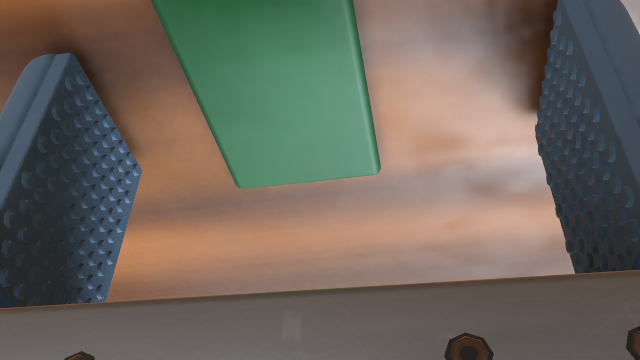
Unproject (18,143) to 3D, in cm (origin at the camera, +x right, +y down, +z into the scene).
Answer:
(-5.3, -0.6, 10.6)

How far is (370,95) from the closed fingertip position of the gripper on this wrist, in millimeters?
13

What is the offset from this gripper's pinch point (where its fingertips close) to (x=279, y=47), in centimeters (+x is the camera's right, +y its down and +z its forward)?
(-0.8, -0.8, -1.0)

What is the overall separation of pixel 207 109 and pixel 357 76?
34mm

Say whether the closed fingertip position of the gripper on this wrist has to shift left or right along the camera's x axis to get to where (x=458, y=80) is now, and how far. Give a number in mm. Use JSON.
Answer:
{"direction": "right", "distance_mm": 31}

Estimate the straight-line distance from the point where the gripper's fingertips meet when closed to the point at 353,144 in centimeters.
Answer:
1.7

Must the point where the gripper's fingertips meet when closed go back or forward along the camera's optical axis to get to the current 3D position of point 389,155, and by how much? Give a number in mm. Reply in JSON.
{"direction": "forward", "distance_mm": 20}

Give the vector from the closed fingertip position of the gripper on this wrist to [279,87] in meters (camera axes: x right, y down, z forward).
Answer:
(-0.008, -0.002, -0.002)

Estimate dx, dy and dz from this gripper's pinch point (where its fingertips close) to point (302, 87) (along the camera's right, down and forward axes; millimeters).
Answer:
(-3, -1, -2)

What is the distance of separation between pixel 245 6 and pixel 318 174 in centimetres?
5.0

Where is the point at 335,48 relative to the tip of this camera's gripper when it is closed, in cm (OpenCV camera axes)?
(0.4, -0.8, -1.0)

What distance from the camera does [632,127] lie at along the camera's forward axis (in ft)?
0.284

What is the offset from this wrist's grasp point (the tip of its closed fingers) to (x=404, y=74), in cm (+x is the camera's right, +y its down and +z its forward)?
(1.9, -0.5, 0.0)

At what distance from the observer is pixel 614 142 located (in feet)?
0.287

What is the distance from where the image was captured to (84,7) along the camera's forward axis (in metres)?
0.119

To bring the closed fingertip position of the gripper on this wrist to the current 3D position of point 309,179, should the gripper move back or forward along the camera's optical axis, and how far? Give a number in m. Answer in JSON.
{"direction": "forward", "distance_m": 0.022}

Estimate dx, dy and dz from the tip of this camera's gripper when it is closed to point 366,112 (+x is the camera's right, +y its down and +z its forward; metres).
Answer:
(0.011, 0.003, 0.004)

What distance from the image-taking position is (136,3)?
0.387ft

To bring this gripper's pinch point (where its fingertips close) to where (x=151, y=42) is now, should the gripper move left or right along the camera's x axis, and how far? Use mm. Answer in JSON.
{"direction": "left", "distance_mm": 35}

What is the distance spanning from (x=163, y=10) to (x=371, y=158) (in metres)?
0.059
